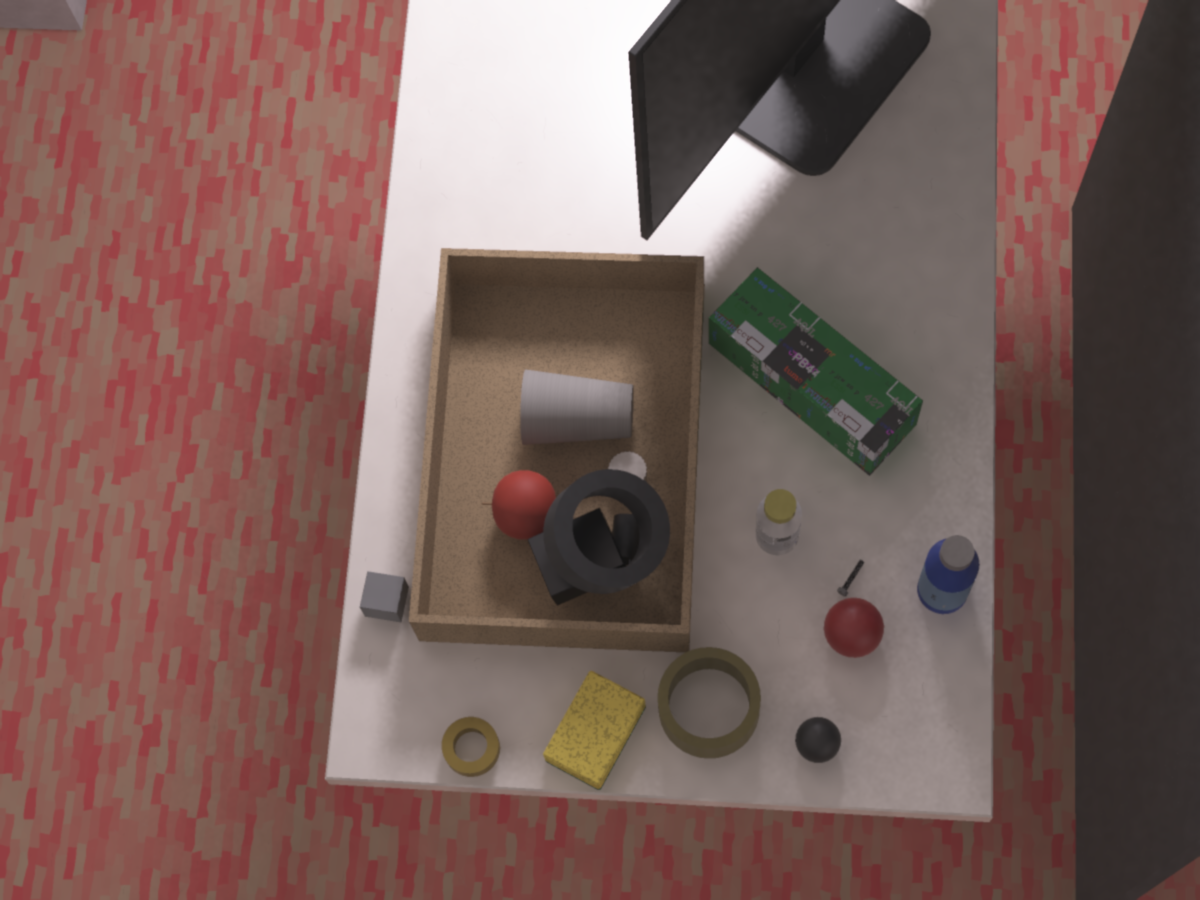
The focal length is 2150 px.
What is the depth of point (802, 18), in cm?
210.1
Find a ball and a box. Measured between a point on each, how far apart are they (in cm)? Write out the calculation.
Ball: at (853, 627), depth ~ 199.7 cm
Box: at (814, 371), depth ~ 206.7 cm
Offset in the image plane ~ 24.2 cm
Depth offset = 206.7 - 199.7 = 7.0 cm
Total distance = sqrt(offset in the image plane**2 + depth offset**2) = sqrt(24.2**2 + 7.0**2) = 25.2 cm
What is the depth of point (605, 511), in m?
2.101
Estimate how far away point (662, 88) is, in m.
1.866
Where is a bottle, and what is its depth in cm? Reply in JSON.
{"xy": [778, 522], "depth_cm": 200.1}
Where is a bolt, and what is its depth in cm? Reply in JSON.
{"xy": [850, 579], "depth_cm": 206.3}
